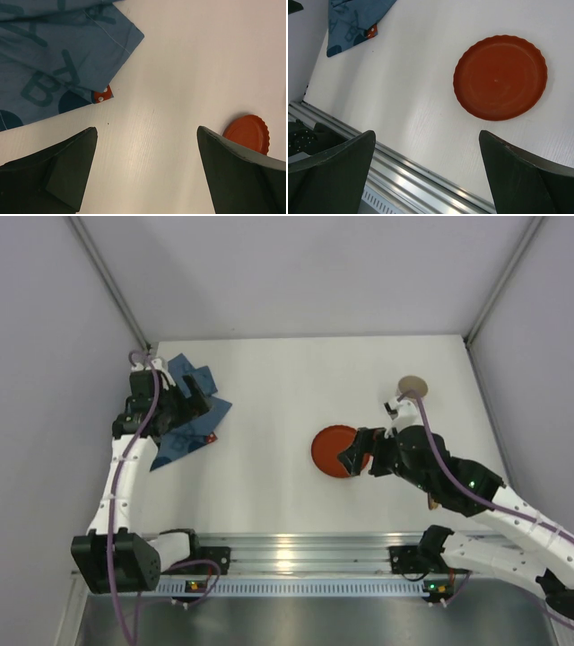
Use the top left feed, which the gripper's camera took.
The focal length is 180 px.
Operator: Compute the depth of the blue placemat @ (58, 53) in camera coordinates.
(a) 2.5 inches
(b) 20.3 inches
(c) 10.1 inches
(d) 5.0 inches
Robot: (c) 10.1 inches
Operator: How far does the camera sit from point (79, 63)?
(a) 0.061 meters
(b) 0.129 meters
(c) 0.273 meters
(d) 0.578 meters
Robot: (c) 0.273 meters
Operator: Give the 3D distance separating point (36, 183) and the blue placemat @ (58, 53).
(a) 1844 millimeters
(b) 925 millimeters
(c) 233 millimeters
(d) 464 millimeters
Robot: (c) 233 millimeters
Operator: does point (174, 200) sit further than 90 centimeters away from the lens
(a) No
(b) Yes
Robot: (a) No
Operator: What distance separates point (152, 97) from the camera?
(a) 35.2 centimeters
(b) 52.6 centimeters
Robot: (a) 35.2 centimeters
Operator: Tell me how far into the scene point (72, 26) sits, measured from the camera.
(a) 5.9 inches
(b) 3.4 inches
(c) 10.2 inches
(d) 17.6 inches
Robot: (c) 10.2 inches
